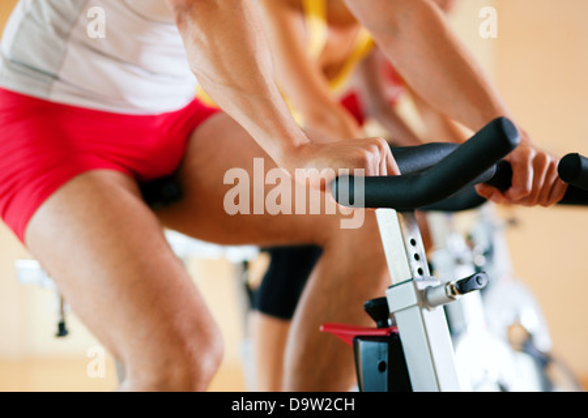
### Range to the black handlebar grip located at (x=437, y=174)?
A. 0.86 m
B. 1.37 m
B.

